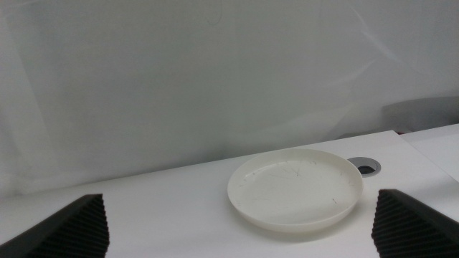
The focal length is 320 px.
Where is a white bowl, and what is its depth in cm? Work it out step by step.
Location: (295, 187)
Edge pixels: (227, 190), (361, 190)
Apparent size = 361 - 227 = 134 px
Actual size: about 17.6 cm
Depth = focal length * actual size / apparent size = 320 * 17.6 / 134 = 42.0 cm
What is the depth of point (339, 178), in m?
0.460
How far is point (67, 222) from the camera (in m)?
0.095
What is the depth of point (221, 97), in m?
0.562
